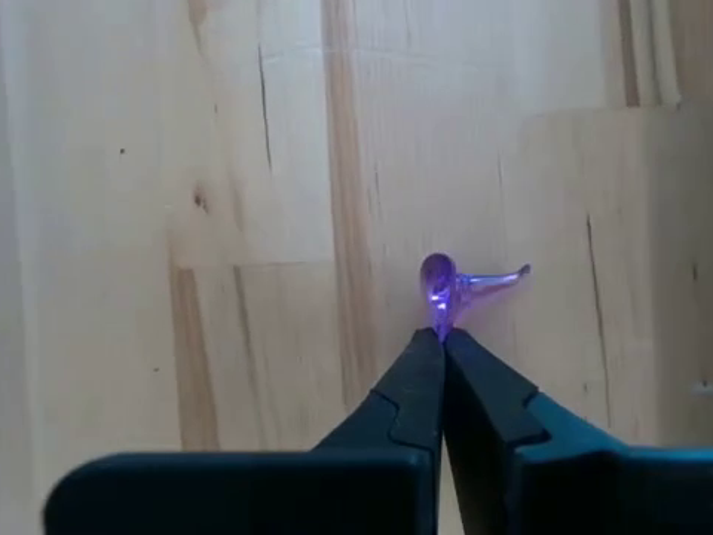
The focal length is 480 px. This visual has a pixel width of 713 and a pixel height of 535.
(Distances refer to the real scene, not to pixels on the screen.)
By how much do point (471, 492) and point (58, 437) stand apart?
11.5 cm

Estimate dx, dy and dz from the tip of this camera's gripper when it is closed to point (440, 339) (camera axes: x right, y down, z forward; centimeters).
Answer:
(-0.3, -0.4, -0.9)

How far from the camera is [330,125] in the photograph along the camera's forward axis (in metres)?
0.116

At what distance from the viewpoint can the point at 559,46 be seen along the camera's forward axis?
0.103 metres

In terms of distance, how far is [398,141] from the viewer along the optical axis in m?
0.112

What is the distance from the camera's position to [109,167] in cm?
13.0

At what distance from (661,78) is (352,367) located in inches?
3.74

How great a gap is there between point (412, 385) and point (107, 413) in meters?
0.095

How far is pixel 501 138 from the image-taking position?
0.350ft

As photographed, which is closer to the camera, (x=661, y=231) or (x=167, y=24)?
(x=661, y=231)

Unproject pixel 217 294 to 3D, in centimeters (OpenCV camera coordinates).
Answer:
(-3.4, 0.7, 12.4)

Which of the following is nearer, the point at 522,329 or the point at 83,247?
the point at 522,329

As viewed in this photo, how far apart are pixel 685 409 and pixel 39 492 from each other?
16.6 cm

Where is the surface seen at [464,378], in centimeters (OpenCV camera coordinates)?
(1.8, 1.9, 7.9)

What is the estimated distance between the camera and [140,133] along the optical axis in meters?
0.128

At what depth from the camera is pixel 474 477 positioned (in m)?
0.075

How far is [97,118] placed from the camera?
131 mm

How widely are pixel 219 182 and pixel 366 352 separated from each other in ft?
0.183

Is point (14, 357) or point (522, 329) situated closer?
point (522, 329)

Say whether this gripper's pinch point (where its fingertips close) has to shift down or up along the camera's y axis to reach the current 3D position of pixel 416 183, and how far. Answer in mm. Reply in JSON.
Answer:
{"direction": "up", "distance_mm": 38}

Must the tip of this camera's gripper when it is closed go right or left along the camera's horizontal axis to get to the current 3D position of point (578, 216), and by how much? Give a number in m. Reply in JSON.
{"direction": "right", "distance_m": 0.029}

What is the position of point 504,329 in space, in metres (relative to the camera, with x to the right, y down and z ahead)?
(0.034, 0.014, 0.108)

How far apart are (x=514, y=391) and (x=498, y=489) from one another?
0.60 inches

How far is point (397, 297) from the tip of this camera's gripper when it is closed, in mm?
17

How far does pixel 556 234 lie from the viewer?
0.343ft
